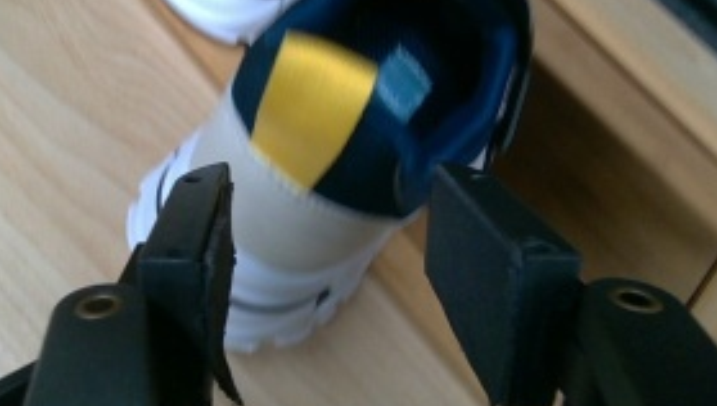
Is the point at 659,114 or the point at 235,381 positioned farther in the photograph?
the point at 659,114

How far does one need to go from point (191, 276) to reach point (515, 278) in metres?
0.041

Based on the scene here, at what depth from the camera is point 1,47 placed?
21.6 centimetres

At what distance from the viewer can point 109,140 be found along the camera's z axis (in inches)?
8.62

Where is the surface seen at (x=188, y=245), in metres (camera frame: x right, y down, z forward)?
(-0.022, 0.006, 0.072)

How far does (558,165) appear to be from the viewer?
0.296 m

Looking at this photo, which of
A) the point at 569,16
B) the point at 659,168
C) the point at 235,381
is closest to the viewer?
the point at 235,381

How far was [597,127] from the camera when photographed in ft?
1.040

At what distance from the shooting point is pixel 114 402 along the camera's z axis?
5.2 centimetres

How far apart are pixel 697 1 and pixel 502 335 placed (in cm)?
193.5

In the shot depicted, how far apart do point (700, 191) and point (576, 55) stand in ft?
0.320

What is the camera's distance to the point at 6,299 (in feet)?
0.604

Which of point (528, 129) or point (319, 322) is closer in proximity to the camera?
point (319, 322)

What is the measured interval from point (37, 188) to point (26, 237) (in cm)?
2.0

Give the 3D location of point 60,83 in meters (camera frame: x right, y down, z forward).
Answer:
(-0.126, -0.051, 0.220)

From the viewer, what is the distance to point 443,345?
234 mm

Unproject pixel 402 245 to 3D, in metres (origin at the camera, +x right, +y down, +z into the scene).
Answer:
(0.018, 0.018, 0.244)

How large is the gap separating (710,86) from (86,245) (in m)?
0.371

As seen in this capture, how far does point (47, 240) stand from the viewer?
19.6cm

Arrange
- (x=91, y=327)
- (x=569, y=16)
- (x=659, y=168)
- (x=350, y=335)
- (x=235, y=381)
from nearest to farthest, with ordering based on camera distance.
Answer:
(x=91, y=327), (x=235, y=381), (x=350, y=335), (x=659, y=168), (x=569, y=16)

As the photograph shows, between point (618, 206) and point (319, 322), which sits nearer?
point (319, 322)

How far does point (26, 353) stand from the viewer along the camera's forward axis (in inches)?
7.11
